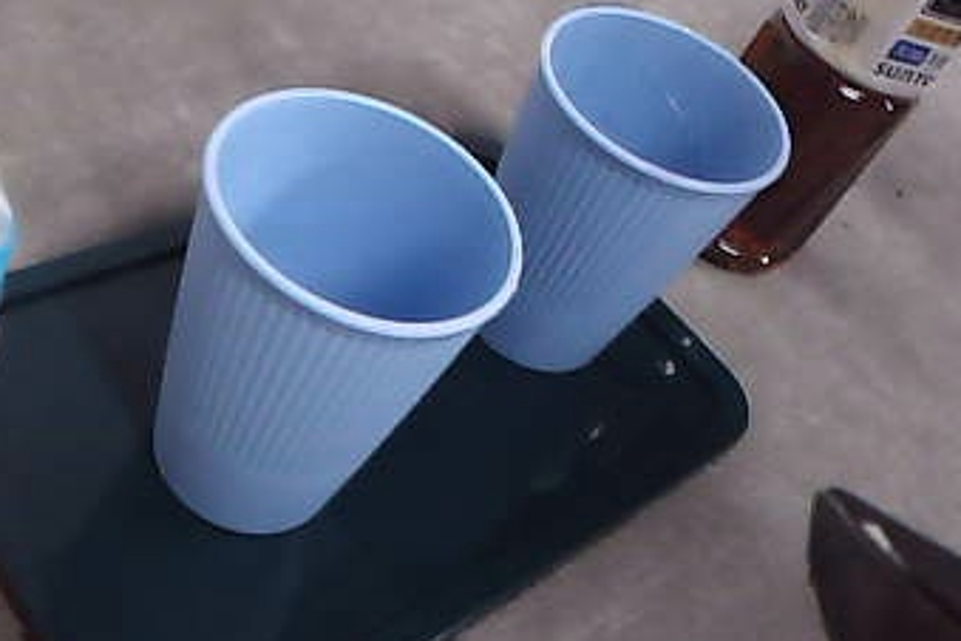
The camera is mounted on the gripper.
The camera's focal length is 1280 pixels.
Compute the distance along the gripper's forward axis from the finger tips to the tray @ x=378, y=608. 19.8 cm
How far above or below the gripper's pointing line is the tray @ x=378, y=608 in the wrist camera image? 15.8 cm down
